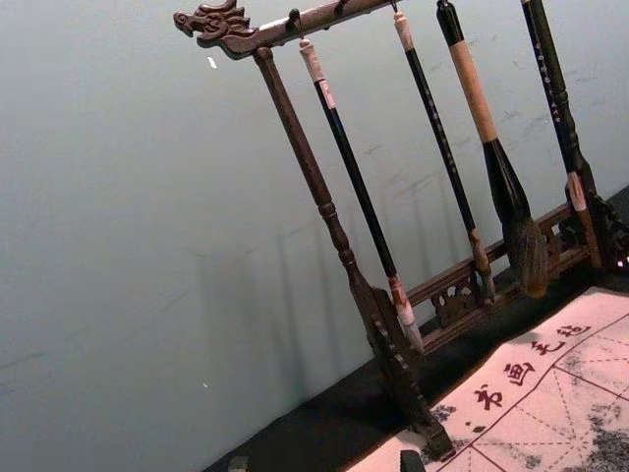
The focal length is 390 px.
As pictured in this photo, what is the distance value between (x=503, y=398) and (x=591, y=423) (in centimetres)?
4.4

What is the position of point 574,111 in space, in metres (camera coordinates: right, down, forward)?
(0.323, -0.148, 0.480)

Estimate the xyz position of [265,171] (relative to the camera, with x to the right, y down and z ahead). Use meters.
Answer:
(-0.048, -0.056, 0.372)

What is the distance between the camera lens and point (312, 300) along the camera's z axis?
0.40m

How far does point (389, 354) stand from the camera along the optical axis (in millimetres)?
235

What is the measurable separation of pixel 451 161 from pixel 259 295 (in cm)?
21.5

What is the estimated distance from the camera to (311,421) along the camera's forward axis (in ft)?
0.93

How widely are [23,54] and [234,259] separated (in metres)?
0.24

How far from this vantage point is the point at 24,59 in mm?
306

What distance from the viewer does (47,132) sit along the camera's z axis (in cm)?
31.5

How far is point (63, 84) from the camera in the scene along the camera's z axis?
315mm

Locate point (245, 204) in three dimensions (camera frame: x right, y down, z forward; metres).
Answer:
(-0.067, -0.025, 0.369)

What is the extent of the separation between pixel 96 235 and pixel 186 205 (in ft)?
0.26

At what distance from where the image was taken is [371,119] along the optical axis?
39.7cm

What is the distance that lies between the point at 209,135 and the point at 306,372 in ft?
0.83

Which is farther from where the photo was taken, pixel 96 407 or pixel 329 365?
pixel 329 365

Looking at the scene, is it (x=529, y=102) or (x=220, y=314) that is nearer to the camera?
(x=220, y=314)

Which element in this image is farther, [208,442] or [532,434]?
[208,442]

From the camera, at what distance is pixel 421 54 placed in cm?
40.6

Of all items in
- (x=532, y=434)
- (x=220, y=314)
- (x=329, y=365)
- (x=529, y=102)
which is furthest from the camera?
(x=529, y=102)

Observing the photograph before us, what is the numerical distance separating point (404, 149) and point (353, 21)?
138 millimetres

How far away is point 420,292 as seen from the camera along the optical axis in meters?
0.27

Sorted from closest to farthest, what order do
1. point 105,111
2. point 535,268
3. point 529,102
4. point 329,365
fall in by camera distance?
point 535,268, point 105,111, point 329,365, point 529,102
